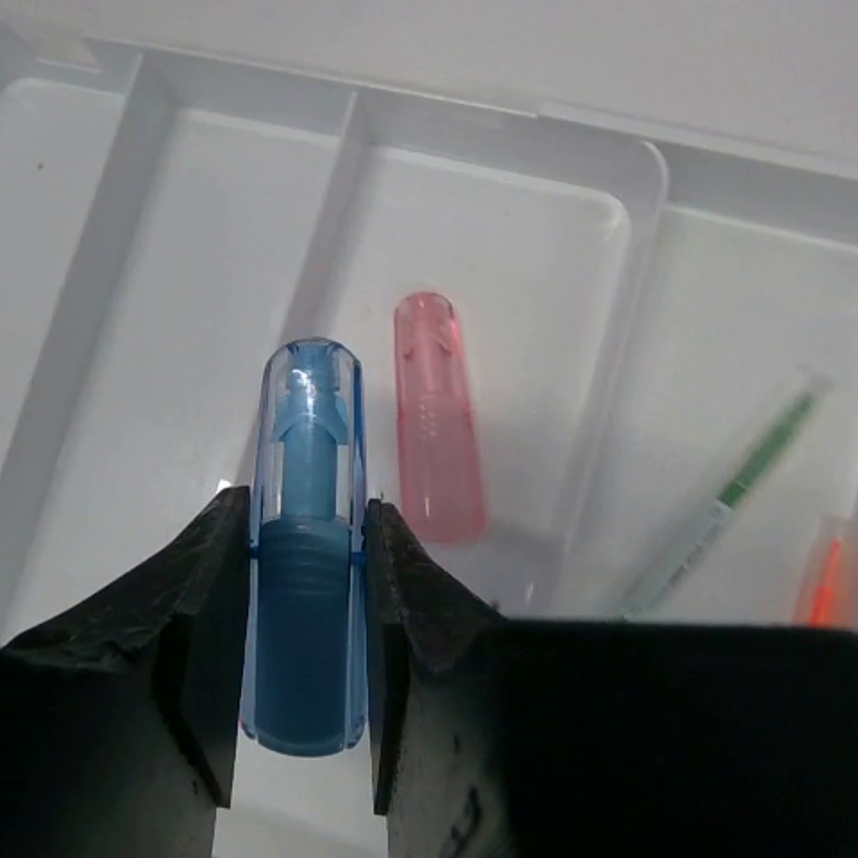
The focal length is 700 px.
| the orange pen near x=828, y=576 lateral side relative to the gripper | right |
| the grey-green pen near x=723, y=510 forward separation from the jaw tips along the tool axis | 44 millimetres |
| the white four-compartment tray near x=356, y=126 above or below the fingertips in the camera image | above |
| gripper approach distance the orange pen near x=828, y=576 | 23 millimetres |
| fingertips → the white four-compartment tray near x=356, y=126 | 159 millimetres |
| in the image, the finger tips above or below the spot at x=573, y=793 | above |
